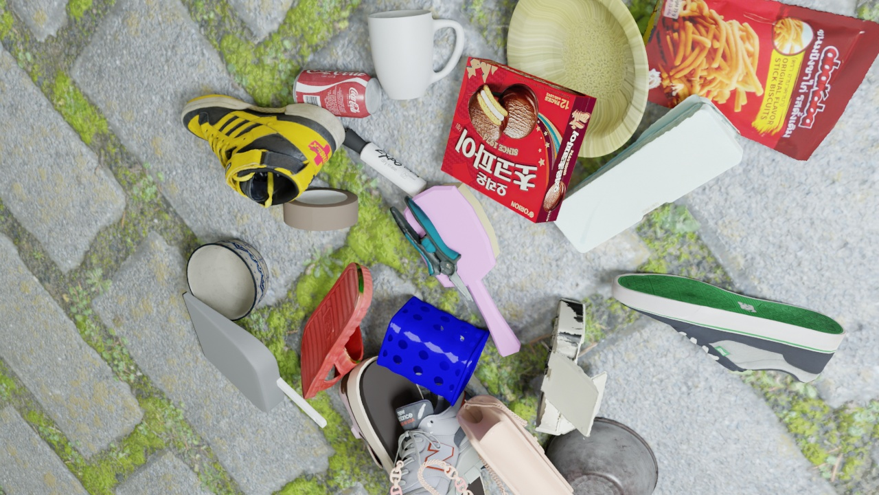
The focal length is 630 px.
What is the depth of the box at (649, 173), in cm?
65.5
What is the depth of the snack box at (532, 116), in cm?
68.2
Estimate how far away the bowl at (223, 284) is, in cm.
90.0
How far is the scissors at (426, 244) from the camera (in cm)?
75.2
